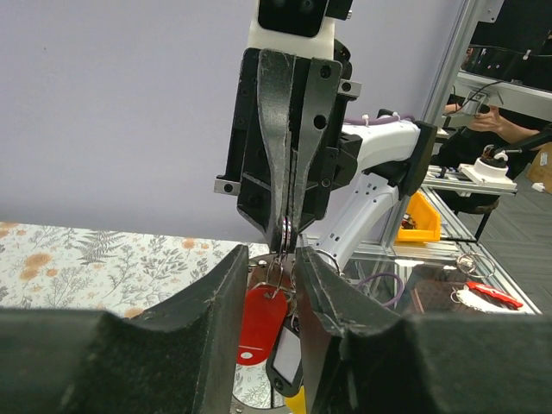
the surface at [159, 75] depth from viewpoint: 66.5 centimeters
farther one between the surface at [385, 222] and the surface at [53, 261]: the surface at [385, 222]
3D distance between the surface at [385, 222] and the surface at [53, 261]: 75.4 centimeters
the surface at [206, 73] range from camera: 66.6 centimeters
measured depth of the surface at [226, 90]: 68.3 centimeters
estimated depth of the surface at [48, 115]: 69.8 centimeters
3D distance between the surface at [226, 90] and the surface at [120, 172]: 31.4 centimeters
the surface at [120, 172] depth value: 76.8 centimeters
